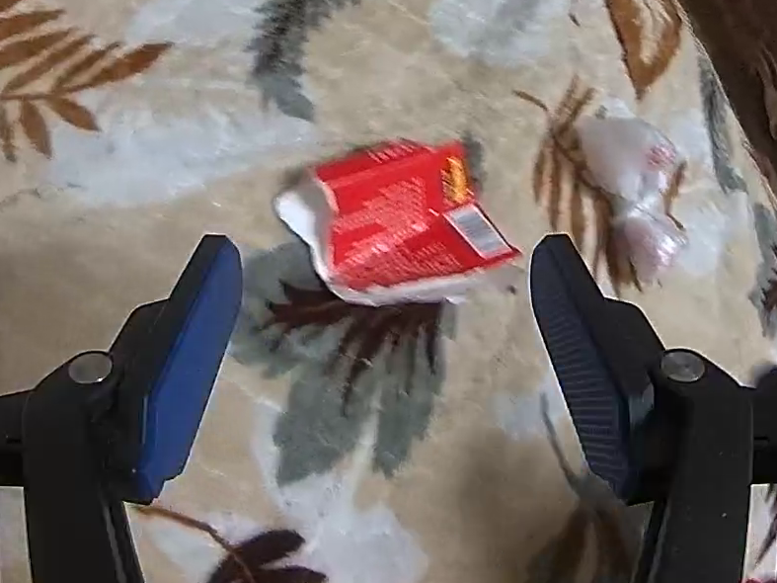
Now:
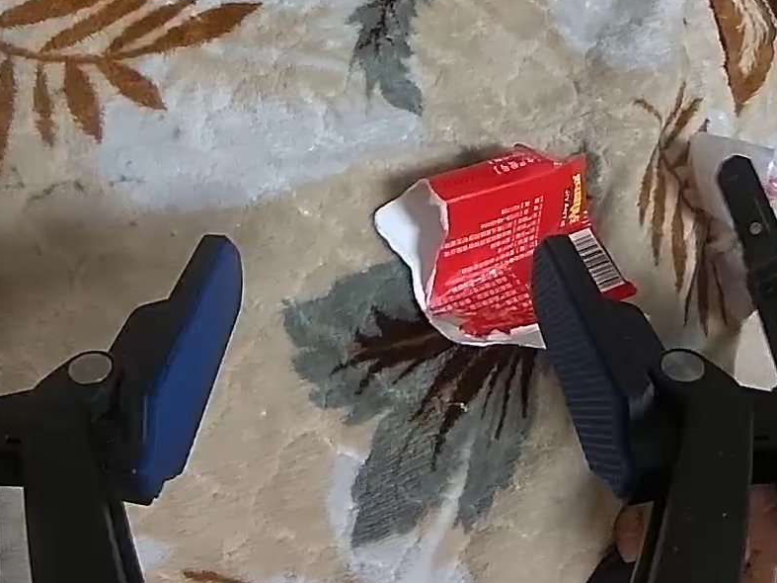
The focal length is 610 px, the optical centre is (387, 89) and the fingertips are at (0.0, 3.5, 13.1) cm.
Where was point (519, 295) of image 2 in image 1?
[410, 265]
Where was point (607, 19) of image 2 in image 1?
[489, 26]
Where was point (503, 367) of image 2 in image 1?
[404, 328]
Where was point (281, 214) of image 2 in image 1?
[197, 207]
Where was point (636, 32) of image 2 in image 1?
[516, 34]
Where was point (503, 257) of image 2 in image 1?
[391, 231]
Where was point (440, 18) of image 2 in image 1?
[329, 40]
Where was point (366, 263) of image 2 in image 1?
[272, 243]
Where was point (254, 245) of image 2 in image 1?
[175, 233]
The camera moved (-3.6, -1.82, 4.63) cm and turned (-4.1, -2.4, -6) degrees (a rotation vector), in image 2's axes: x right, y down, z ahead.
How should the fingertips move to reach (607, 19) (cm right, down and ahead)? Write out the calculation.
Match in image 1: (489, 26)
Lens distortion: too large to triangulate
Depth ~ 31.4 cm
Right of the camera ~ 11.9 cm
Down from the camera ~ -3.8 cm
Offset = (right, down, depth) - fingertips = (11.9, -3.8, 31.4) - (0.0, 3.5, 13.1) = (11.9, -7.3, 18.3) cm
If I closed now, would that point be between the fingertips? no
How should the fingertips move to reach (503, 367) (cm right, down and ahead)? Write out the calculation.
Match in image 1: (404, 328)
Lens distortion: too large to triangulate
Depth ~ 21.1 cm
Right of the camera ~ 4.4 cm
Down from the camera ~ 10.5 cm
Offset = (right, down, depth) - fingertips = (4.4, 10.5, 21.1) - (0.0, 3.5, 13.1) = (4.4, 7.0, 8.0) cm
If I closed now, would that point be between the fingertips? no
